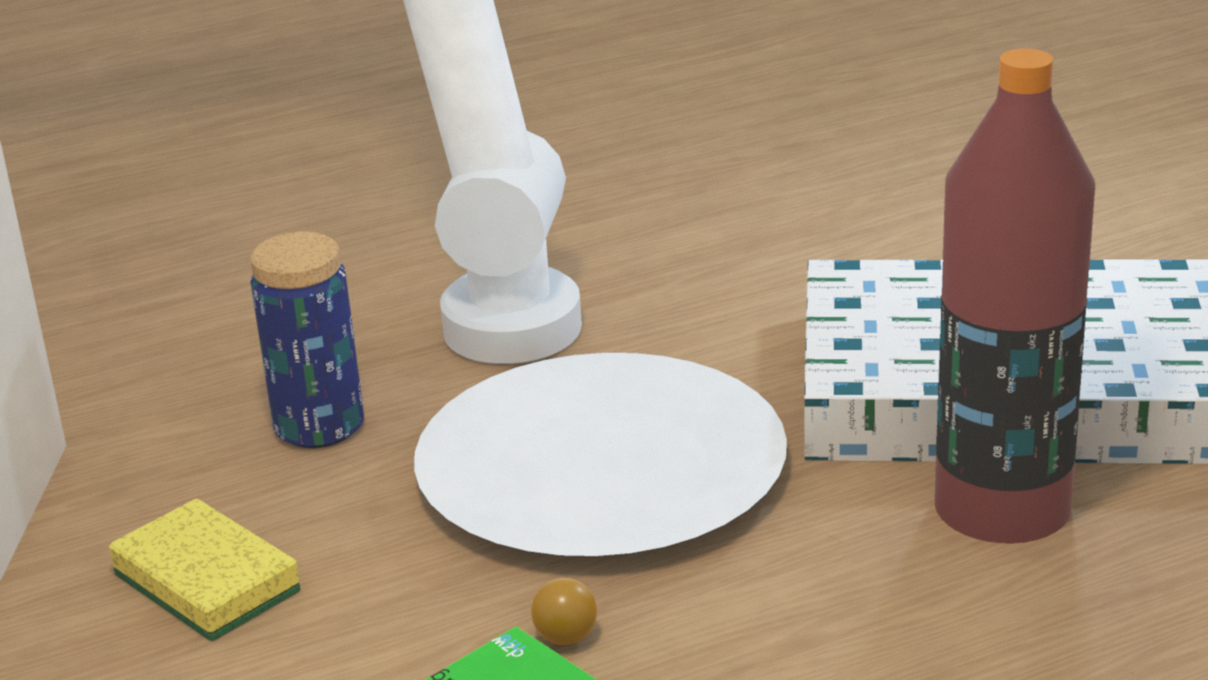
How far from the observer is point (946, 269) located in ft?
4.059

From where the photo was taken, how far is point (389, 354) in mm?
1547

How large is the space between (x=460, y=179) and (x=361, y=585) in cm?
32.6

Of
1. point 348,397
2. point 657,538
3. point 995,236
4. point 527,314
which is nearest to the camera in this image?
point 995,236

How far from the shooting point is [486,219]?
147.0 centimetres

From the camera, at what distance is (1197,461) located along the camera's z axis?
1359 millimetres

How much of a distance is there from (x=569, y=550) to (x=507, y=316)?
0.927 ft

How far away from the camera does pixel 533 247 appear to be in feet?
4.838

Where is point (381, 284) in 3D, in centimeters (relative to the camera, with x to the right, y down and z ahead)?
(-17.9, -4.5, 164.6)

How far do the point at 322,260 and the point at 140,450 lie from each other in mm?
205

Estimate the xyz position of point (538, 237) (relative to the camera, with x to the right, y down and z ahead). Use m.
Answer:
(-0.047, -0.074, 1.470)

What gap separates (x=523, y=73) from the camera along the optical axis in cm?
201.9

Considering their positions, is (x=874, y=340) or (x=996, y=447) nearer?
(x=996, y=447)

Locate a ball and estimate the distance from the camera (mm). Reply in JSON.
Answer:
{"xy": [563, 611], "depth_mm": 1205}

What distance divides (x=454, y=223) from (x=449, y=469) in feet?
0.646

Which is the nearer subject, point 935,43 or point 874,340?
point 874,340

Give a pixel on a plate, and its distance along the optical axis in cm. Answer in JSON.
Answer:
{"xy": [600, 454], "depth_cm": 140.3}

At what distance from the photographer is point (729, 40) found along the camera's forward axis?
81.42 inches

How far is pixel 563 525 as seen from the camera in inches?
52.33
